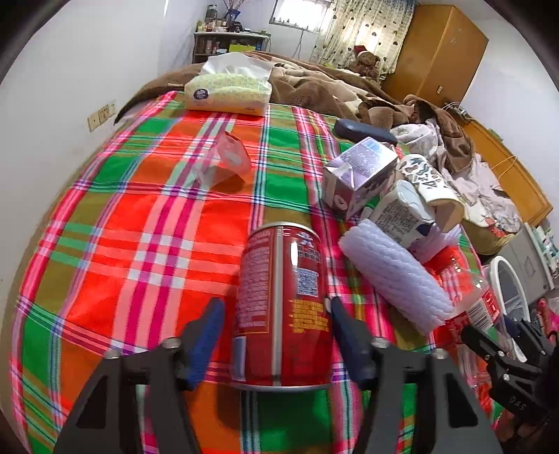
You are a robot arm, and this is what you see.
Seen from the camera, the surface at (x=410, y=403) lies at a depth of 107 millimeters.
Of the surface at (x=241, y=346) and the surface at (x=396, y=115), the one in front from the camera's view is the surface at (x=241, y=346).
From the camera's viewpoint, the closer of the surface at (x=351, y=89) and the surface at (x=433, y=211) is the surface at (x=433, y=211).
